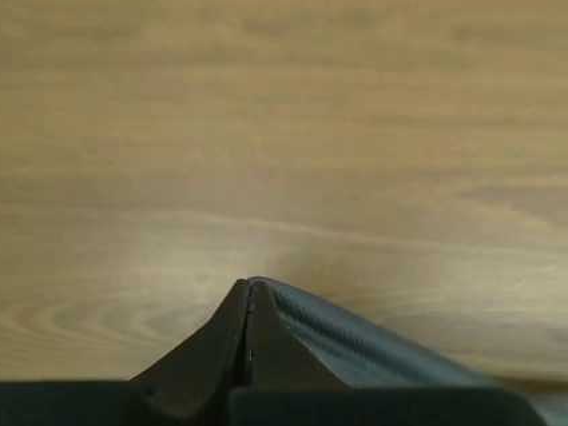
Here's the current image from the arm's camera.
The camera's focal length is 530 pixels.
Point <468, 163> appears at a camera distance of 29 centimeters.
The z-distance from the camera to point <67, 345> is 27 centimeters.
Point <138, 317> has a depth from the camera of 28 centimeters.
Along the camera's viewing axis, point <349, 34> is 30 centimeters out.
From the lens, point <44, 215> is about 28 centimeters away.
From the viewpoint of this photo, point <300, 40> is 30 centimeters away.
